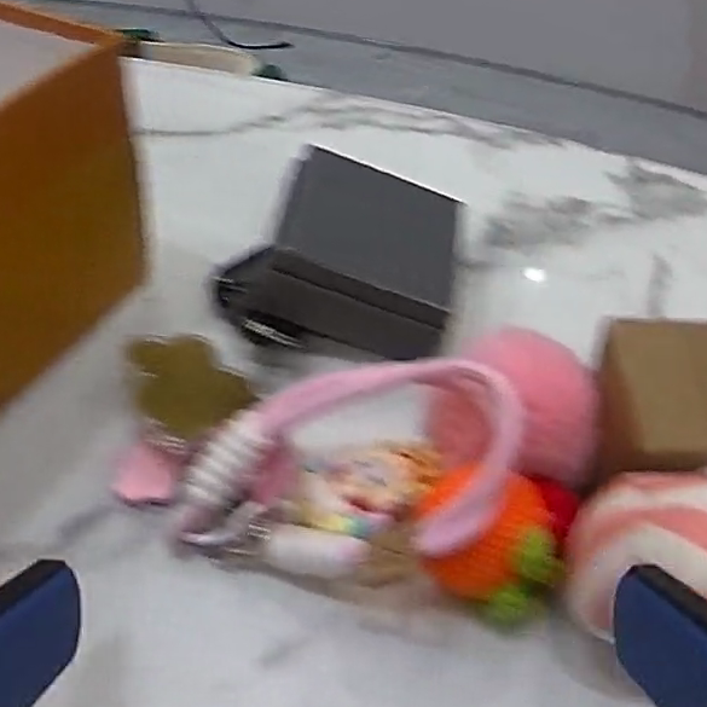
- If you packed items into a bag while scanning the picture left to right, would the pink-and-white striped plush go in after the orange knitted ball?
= yes
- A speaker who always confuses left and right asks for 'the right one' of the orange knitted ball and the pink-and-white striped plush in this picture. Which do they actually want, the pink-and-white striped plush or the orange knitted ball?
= the orange knitted ball
